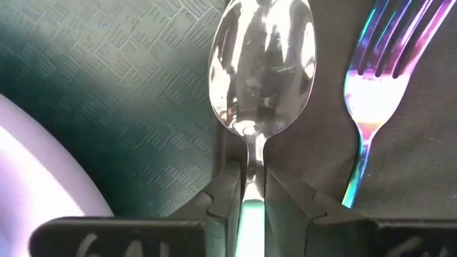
in the frame, does the teal-handled spoon near (263, 68) sit left or right of the flat black rectangle near (418, 164)? Answer: left
State whether the gripper appears to the left or right of the rainbow-tinted fork near (371, 93) in the photo. Answer: left
Up or down: where is the rainbow-tinted fork near (371, 93) in the image relative to the flat black rectangle near (418, 164)? Answer: up
